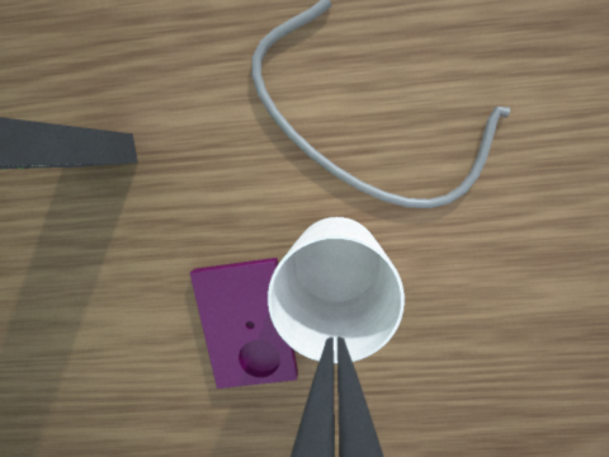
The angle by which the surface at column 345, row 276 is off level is 0°.
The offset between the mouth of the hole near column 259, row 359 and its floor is 0.008 m.
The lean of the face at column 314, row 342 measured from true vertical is 3°.
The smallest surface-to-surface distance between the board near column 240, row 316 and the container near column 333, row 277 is 0.011 m.
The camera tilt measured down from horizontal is 77°.
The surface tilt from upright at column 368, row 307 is 3°.
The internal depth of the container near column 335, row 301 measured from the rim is 0.067 m.
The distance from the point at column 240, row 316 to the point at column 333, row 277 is 0.073 m.
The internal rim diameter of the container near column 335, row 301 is 0.065 m.
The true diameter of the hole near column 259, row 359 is 0.031 m.
